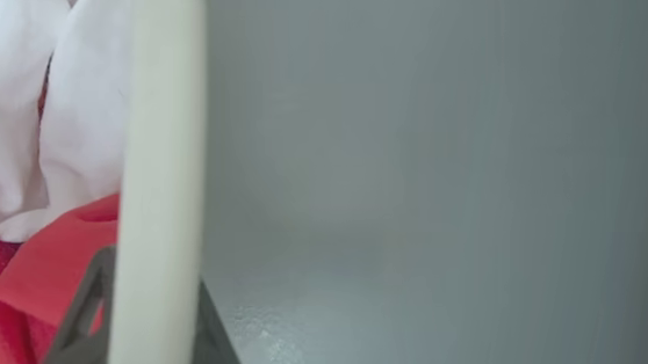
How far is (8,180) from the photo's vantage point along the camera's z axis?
0.152m

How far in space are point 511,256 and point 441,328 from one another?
0.109 ft

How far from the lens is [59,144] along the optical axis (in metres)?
0.154

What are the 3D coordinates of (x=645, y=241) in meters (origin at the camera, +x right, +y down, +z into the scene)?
(0.101, 0.020, 0.214)

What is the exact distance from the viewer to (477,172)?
211mm

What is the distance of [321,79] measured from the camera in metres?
0.207

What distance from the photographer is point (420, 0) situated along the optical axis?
0.208m

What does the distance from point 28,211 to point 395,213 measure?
0.405 ft

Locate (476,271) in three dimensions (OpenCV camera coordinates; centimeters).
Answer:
(5.1, 3.1, 21.2)

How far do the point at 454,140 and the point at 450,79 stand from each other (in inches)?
0.80

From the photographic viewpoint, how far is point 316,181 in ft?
0.680

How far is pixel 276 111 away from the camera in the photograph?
0.204 metres

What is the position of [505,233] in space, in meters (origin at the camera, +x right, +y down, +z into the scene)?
(0.059, 0.018, 0.212)

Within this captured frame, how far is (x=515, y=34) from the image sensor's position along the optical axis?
210 mm

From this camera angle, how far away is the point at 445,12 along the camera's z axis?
8.22 inches
